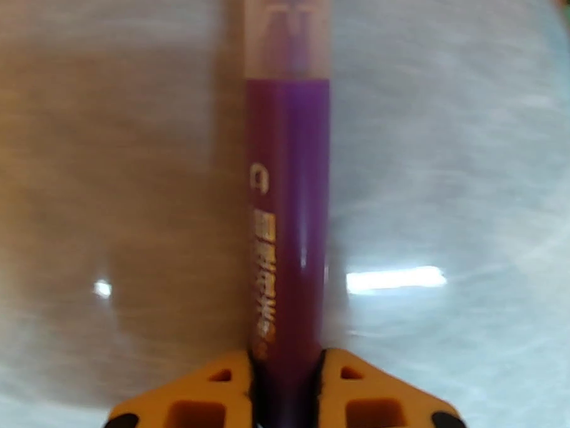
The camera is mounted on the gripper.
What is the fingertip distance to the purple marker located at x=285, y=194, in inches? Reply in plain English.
Straight-line range from the fingertips to the purple marker located at x=285, y=194: 1.7 inches.
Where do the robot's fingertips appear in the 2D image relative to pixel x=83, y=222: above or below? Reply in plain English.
In the 2D image, the robot's fingertips are below pixel x=83, y=222.
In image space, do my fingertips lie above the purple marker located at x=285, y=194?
No.
